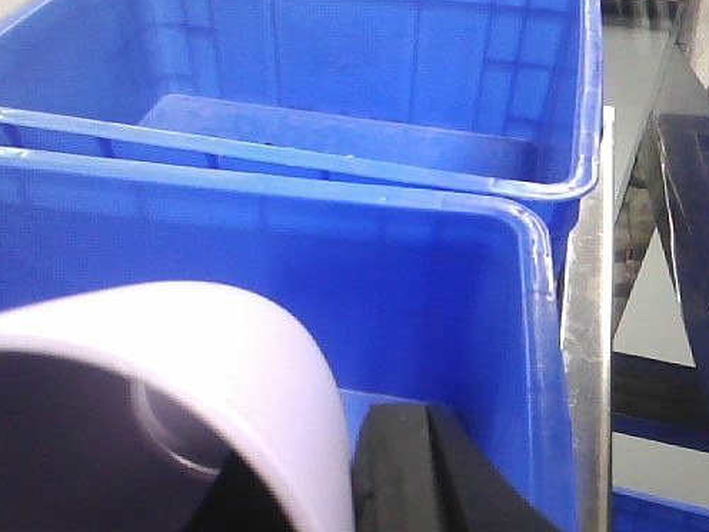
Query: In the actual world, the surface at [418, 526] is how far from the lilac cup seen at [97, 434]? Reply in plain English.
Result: roughly 8.2 cm
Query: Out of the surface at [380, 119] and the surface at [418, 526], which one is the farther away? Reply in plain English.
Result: The surface at [380, 119] is the more distant one.
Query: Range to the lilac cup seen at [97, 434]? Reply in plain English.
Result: 14.4 cm.
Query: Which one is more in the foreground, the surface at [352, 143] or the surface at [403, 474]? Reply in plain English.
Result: The surface at [403, 474] sits closer.
